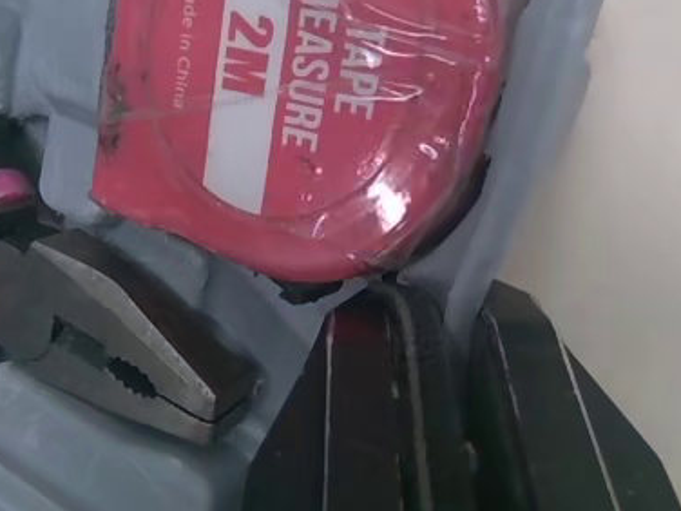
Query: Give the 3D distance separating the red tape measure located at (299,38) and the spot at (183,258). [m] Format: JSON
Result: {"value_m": 0.045}
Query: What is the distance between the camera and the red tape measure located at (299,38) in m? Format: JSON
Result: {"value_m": 0.084}
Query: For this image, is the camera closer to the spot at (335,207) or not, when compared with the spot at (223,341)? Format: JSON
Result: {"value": true}
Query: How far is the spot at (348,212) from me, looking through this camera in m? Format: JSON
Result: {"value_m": 0.084}
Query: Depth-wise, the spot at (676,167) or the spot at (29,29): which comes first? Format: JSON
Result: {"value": "spot at (676,167)"}
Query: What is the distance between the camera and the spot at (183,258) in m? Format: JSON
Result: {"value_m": 0.115}
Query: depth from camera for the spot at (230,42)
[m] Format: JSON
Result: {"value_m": 0.087}
